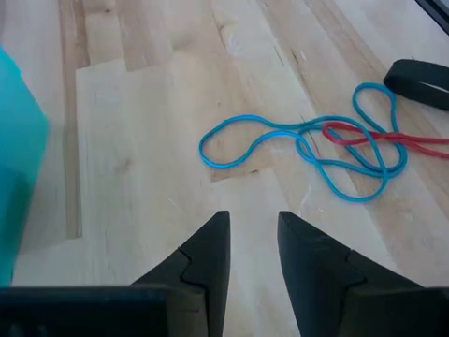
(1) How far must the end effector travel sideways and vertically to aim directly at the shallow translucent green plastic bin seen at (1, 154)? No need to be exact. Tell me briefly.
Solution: You'd go 14 cm to the left and 0 cm up.
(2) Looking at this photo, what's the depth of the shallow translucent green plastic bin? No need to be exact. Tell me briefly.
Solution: Around 18 cm.
